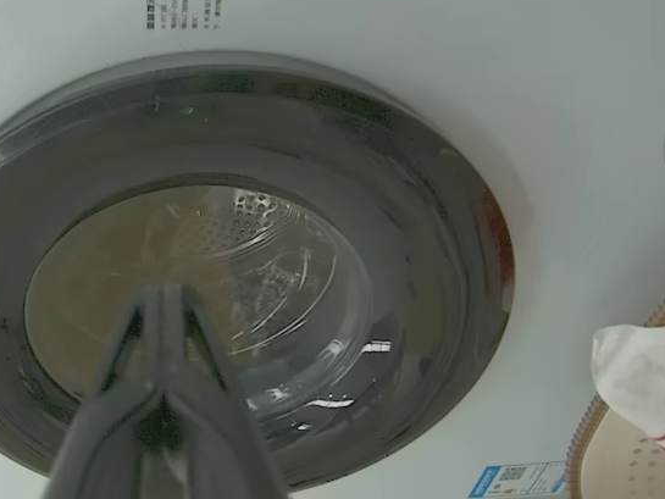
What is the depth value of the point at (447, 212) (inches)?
~18.0 in
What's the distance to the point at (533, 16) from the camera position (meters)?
~0.434 m
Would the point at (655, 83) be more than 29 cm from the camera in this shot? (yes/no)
yes
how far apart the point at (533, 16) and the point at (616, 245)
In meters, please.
~0.230 m
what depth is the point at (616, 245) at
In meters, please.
~0.579 m
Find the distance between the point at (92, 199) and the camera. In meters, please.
~0.397 m
